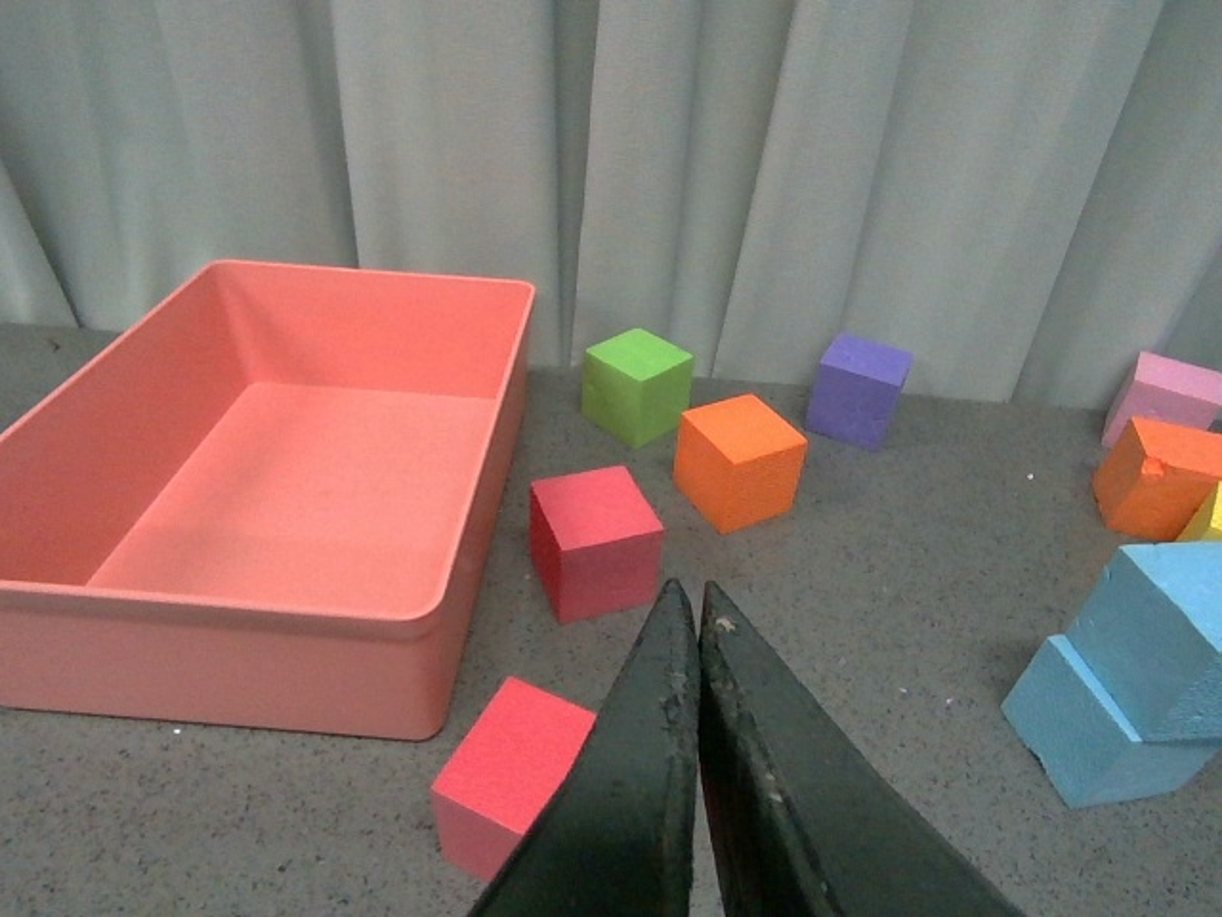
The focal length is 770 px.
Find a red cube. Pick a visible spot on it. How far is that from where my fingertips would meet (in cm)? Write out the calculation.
Where the fingertips would meet: at (676, 630), depth ≈ 10.2 cm
Red cube: at (510, 770), depth ≈ 30.0 cm
Forward = object depth - fingertip depth = 30.0 - 10.2 = 19.8 cm
Right of the fingertips ≈ -4.8 cm
Down from the fingertips ≈ 9.7 cm
Distance = √(forward² + right² + down²) = √(19.8² + (-4.8)² + 9.7²) = 22.6 cm
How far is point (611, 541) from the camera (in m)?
0.408
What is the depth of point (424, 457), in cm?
56.3
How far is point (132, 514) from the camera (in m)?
0.481
